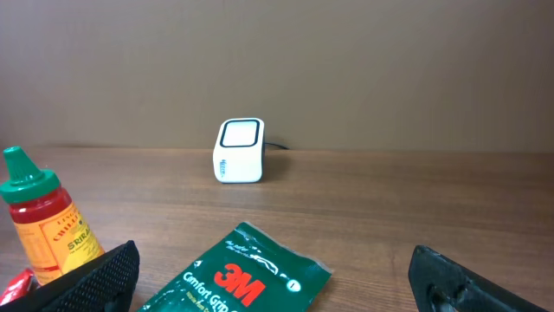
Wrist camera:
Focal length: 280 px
- On which side of the white barcode scanner, left or right as the camera sees it, should a brace go so it doesn't tip when the gripper pulls it sideways?
- Right.
- To crop the bottle at <62, 246> out of the photo while keeping the white barcode scanner, which edge should you trim from: top or bottom?
- Bottom.
- If the robot pushed the white barcode scanner sideways toward the bottle at <62, 246>, would it push to the right or left, as seen by the camera?
- Left.
- Considering only the white barcode scanner and the bottle at <62, 246>, is the bottle at <62, 246> in the background or the foreground?
- The foreground.
- Going by the picture, should the bottle at <62, 246> be shifted left or right to make it less off-centre?
- Right.
- Of the statements the bottle at <62, 246> is nearer or the white barcode scanner is nearer, regarding closeness to the lens, which one is an error?
- The white barcode scanner is nearer.
